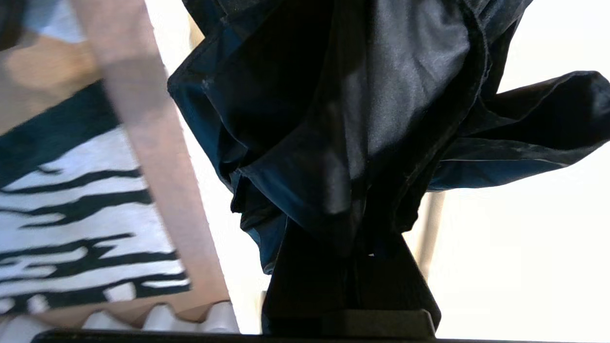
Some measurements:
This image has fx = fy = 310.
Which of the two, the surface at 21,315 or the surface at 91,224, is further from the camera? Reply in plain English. Of the surface at 21,315 and the surface at 91,224, the one with the larger depth is the surface at 21,315.
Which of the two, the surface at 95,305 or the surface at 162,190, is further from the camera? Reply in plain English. Of the surface at 95,305 and the surface at 162,190, the one with the larger depth is the surface at 95,305.
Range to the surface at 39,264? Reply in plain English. The image puts the surface at 39,264 at a depth of 0.769 m.
